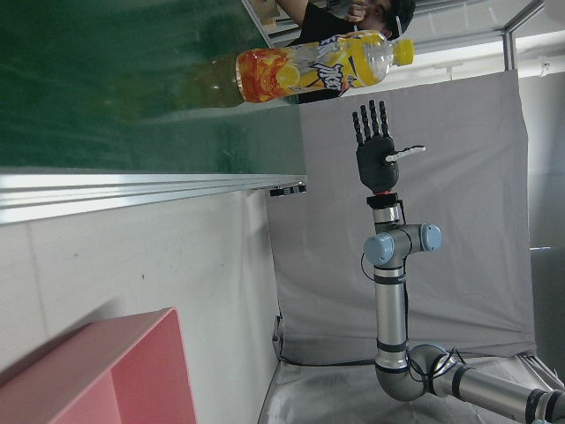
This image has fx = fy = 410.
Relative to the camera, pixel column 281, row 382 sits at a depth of 1.4 m.
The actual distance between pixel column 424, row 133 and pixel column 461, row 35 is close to 0.4 m.
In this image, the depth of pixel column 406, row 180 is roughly 1.5 m.
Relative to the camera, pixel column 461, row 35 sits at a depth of 1.4 m.
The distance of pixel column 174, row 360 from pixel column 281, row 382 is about 0.9 m.
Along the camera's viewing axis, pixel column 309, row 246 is 1.6 m out.
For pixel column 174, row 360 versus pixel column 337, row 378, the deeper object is pixel column 337, row 378.
